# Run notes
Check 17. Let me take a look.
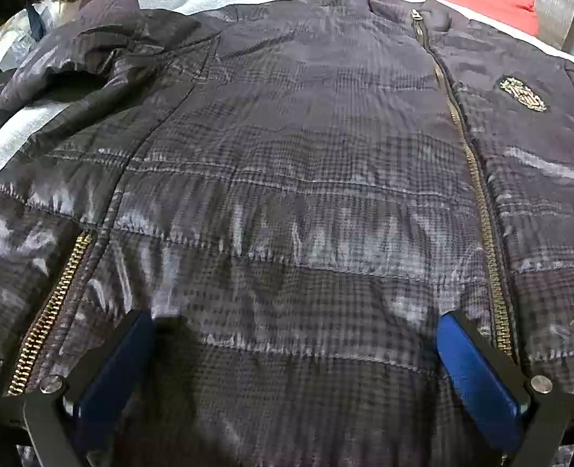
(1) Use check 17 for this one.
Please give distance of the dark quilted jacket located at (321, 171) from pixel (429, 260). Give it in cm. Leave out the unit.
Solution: 6.1
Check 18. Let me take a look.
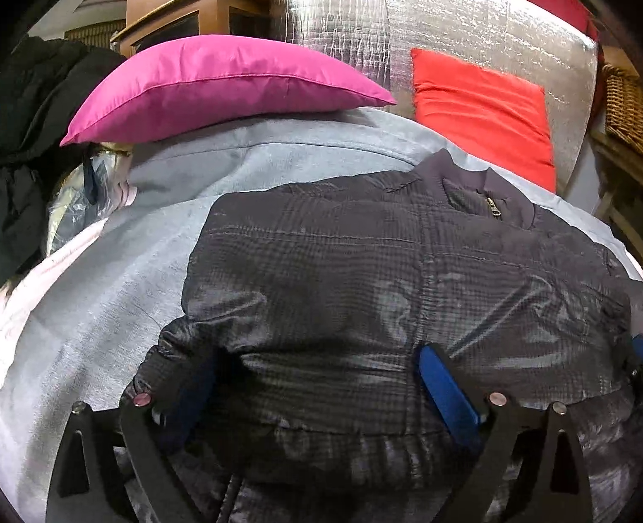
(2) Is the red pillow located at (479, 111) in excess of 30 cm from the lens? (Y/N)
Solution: Y
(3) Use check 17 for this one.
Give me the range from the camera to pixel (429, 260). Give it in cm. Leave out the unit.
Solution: 11.5
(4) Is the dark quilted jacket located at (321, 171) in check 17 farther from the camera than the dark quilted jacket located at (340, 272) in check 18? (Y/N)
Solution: Y
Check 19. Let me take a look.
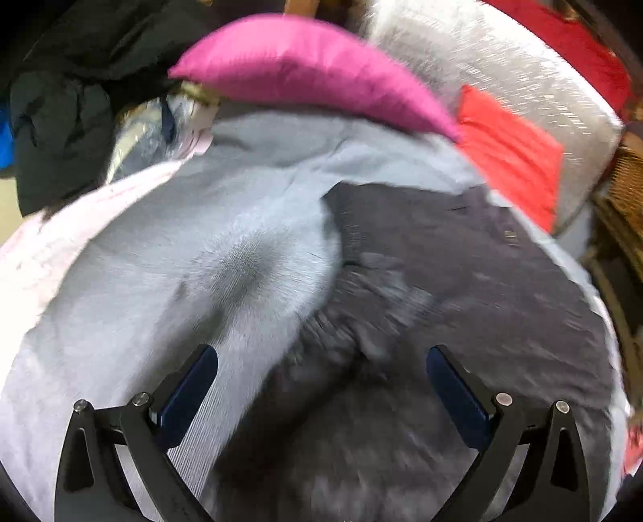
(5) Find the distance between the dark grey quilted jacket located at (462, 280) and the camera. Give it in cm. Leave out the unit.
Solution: 16.9
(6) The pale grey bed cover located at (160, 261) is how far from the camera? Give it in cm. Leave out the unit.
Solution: 17.5
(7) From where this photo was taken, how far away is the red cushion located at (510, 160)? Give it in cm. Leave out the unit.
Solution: 46.7
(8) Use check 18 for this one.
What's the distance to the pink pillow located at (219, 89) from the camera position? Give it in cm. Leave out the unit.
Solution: 21.7
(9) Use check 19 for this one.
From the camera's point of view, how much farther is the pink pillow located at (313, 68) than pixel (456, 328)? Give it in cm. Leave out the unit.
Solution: 6.7
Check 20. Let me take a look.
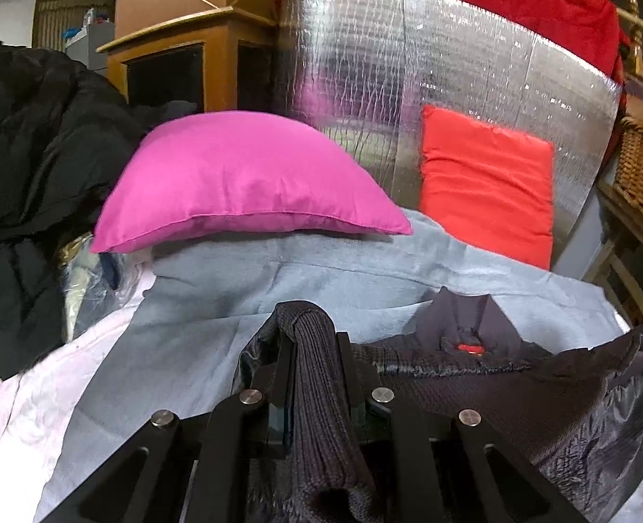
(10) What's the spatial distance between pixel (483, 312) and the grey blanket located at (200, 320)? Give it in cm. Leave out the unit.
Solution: 40.8
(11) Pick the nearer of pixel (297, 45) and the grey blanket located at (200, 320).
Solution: grey blanket located at (200, 320)
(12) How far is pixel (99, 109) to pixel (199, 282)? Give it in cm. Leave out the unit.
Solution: 34.4
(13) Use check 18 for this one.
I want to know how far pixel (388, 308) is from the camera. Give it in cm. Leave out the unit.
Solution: 11.3
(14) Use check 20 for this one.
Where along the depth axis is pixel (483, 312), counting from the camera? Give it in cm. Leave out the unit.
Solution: 37.3
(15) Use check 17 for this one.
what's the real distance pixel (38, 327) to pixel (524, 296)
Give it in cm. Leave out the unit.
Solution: 18.7
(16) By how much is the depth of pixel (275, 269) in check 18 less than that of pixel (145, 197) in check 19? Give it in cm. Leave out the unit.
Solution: 11.2
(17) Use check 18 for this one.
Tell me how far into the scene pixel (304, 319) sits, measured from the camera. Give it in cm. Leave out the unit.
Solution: 10.7
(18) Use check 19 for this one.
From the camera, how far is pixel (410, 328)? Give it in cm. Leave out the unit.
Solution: 13.9
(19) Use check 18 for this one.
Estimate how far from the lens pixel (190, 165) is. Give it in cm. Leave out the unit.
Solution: 29.5
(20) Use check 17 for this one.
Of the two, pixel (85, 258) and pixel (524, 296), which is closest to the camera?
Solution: pixel (524, 296)
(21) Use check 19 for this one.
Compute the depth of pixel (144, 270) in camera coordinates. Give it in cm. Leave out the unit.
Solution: 16.6
